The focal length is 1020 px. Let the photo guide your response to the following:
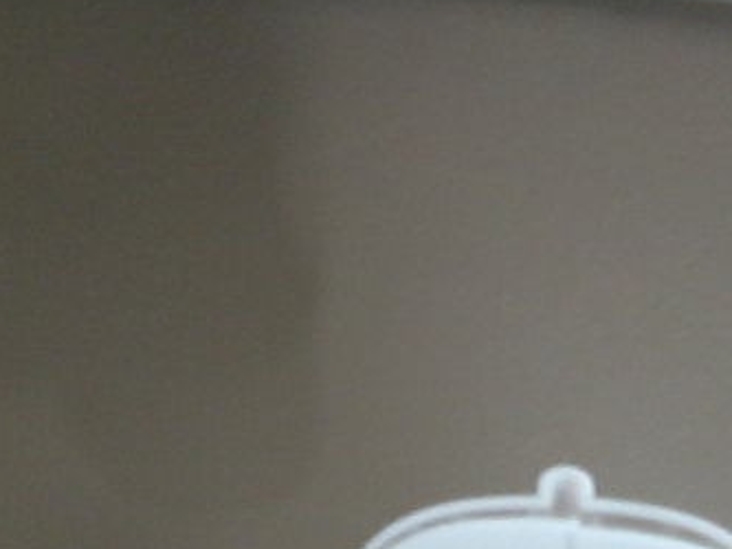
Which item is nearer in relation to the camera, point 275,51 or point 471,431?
point 275,51

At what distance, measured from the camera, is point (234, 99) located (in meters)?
0.218

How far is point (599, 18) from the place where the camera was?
21.8 centimetres

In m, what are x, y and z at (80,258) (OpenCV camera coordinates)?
(-0.062, -0.003, 0.230)

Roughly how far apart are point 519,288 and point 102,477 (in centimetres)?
10.9

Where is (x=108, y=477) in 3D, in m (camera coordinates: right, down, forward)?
(-0.061, 0.049, 0.249)

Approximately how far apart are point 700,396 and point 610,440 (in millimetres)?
26

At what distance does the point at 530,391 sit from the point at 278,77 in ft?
0.314

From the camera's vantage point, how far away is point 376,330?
0.240m

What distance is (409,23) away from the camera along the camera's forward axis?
0.709 feet

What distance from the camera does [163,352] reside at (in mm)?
239

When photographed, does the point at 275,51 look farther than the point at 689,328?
No

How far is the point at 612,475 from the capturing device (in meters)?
0.259

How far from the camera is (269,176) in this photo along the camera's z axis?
22.5 centimetres

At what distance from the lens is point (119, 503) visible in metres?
0.251

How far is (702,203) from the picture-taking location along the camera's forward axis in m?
0.234

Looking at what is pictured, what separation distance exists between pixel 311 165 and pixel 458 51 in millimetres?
40

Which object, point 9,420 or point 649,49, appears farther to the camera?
point 9,420

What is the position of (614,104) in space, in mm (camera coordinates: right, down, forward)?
(55, -38, 225)

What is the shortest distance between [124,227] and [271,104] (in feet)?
0.137

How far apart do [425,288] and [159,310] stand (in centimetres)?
6.0
